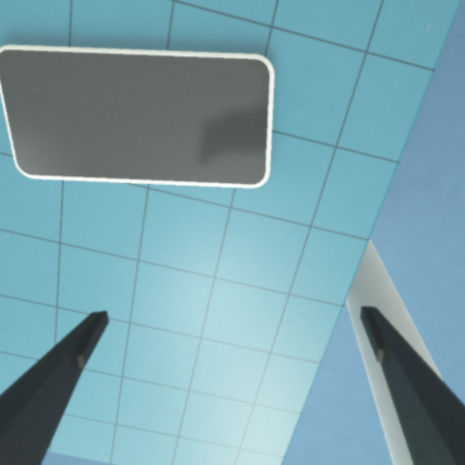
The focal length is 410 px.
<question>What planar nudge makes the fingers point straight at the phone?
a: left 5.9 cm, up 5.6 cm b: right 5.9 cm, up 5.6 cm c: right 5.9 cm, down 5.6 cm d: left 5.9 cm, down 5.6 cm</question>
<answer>a: left 5.9 cm, up 5.6 cm</answer>
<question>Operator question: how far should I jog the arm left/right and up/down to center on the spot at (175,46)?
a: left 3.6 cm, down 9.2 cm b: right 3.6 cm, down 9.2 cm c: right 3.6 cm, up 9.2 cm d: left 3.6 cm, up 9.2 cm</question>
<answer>d: left 3.6 cm, up 9.2 cm</answer>
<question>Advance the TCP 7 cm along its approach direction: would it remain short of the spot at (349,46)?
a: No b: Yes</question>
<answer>b: Yes</answer>
